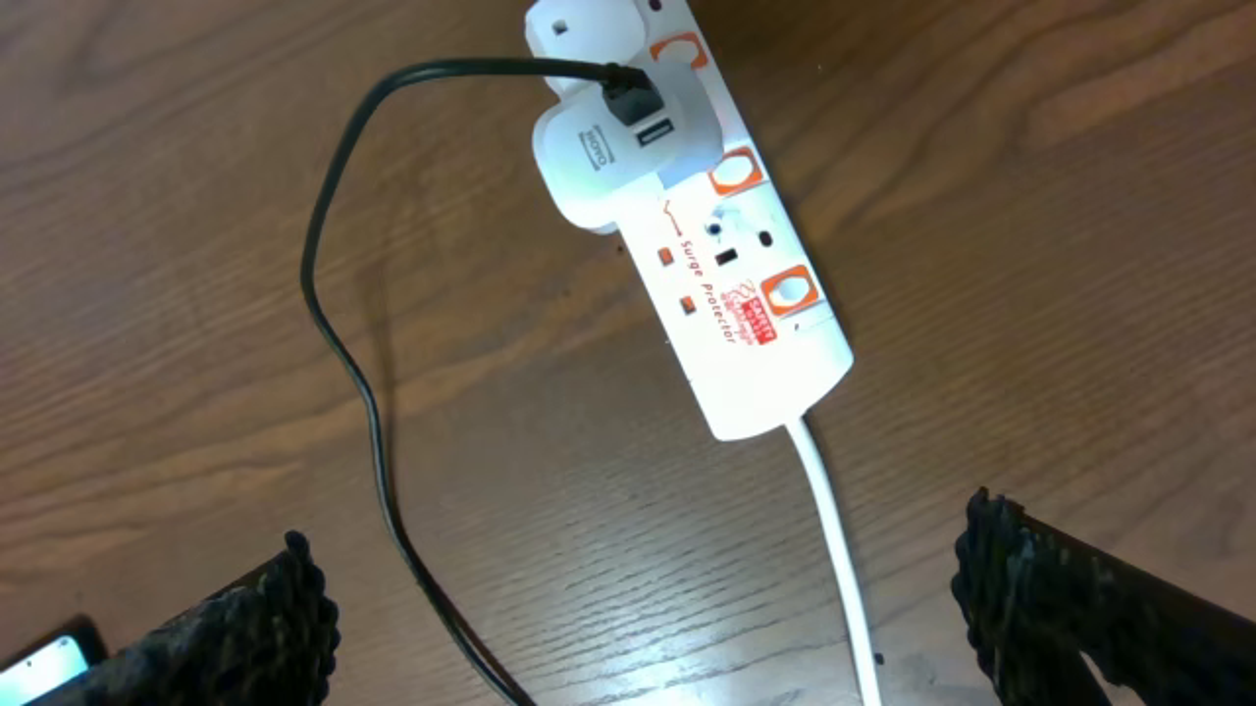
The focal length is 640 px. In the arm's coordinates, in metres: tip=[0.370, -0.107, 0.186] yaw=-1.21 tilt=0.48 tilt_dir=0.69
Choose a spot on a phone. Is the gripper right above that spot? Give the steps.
Phone: at (63, 655)
Where the gripper would land: (696, 440)
Offset right in the picture ≈ -0.340 m
Offset up in the picture ≈ -0.125 m
Picture right, in the arm's axes = (cos(yaw), sin(yaw)) = (cos(-1.21), sin(-1.21)) = (0.353, -0.936)
Picture up, in the arm's axes = (-sin(yaw), cos(yaw)) = (0.936, 0.353)
Move = offset right × picture right + offset up × picture up = -0.340 × (0.353, -0.936) + (-0.125) × (0.936, 0.353) = (-0.237, 0.274) m
Target = tip + move = (0.370, -0.107) + (-0.237, 0.274) = (0.133, 0.167) m
Distance to move = √((-0.237)² + 0.274²) = 0.362 m
Lined up (within 0.02 m)? 0.362 ≥ 0.02, so no
